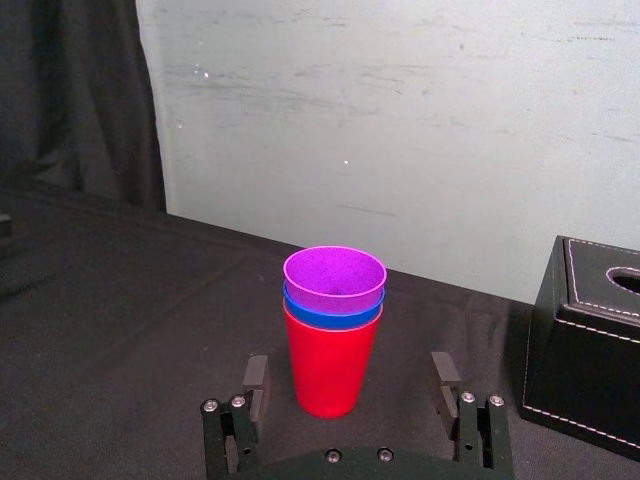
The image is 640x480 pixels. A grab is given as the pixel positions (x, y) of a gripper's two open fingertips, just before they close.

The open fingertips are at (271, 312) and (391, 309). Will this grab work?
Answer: Yes

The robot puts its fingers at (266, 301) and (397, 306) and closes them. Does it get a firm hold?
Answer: Yes

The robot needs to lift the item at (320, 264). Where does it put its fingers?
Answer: [[267, 300], [397, 310]]

